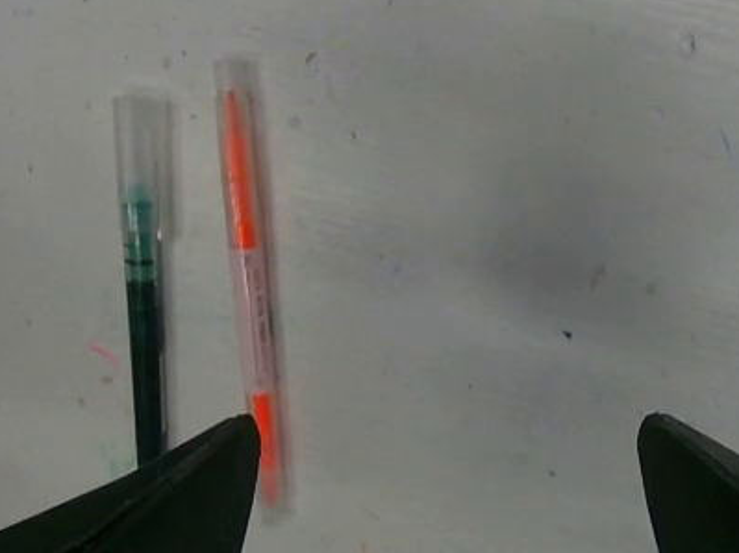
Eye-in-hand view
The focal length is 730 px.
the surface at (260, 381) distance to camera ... 0.25 metres
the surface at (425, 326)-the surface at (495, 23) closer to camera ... the surface at (495, 23)
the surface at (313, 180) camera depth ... 0.22 metres
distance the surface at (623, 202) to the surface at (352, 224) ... 0.08 metres
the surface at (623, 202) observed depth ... 0.19 metres
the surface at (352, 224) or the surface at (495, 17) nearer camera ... the surface at (495, 17)
